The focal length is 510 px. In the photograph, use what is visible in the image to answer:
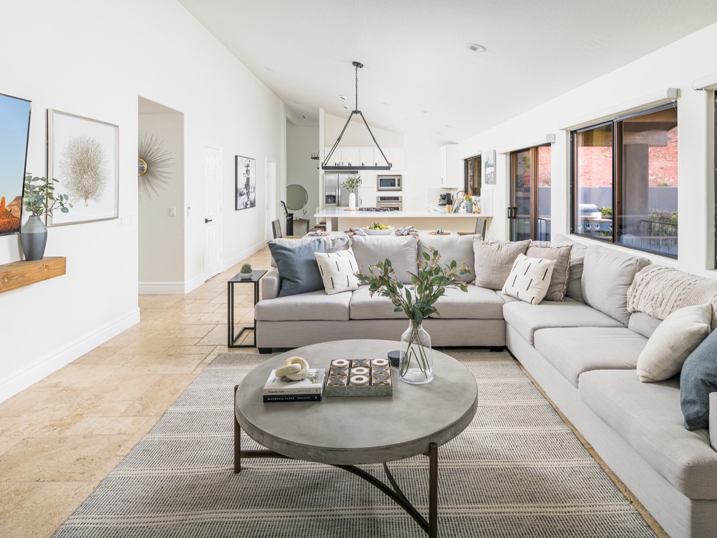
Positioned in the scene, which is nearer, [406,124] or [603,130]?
[603,130]

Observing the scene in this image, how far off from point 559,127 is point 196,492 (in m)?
4.88

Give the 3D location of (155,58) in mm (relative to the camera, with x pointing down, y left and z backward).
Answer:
(-2209, 2132, -5443)

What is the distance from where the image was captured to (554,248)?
397 centimetres

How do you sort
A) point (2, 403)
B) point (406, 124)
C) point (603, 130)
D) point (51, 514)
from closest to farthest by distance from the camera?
point (51, 514) < point (2, 403) < point (603, 130) < point (406, 124)

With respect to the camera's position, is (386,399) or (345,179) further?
(345,179)

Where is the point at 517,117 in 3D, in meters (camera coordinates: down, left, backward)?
(-2.02, -2.12, -6.82)

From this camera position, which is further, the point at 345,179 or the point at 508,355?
the point at 345,179

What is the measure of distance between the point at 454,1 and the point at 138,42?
3.18 meters

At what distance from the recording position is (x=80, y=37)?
158 inches

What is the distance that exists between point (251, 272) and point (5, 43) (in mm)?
2159

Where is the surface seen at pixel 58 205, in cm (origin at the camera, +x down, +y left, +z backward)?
(-46, 219, -380)

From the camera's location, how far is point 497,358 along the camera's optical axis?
384 centimetres

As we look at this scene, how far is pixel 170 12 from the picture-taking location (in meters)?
5.78

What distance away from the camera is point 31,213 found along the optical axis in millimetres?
3491

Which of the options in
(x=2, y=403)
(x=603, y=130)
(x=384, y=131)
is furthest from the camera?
(x=384, y=131)

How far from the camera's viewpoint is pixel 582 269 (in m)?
3.90

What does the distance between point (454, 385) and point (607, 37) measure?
280 cm

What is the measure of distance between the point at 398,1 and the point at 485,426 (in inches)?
126

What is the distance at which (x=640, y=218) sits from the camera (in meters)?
4.11

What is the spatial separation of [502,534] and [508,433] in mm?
822

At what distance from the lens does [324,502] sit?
2.08 m

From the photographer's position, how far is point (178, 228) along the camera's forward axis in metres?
6.45
